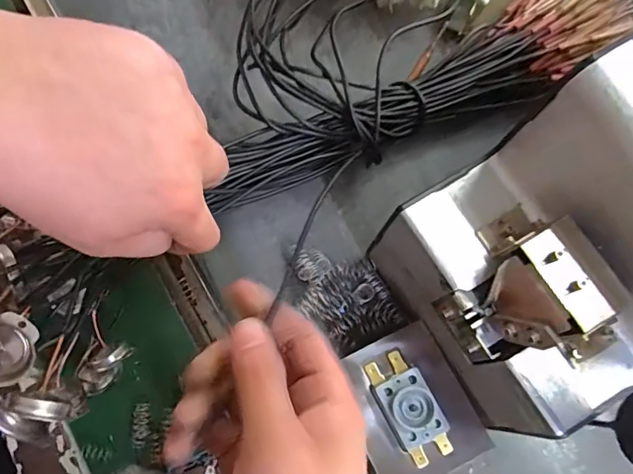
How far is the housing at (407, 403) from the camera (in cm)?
26.3
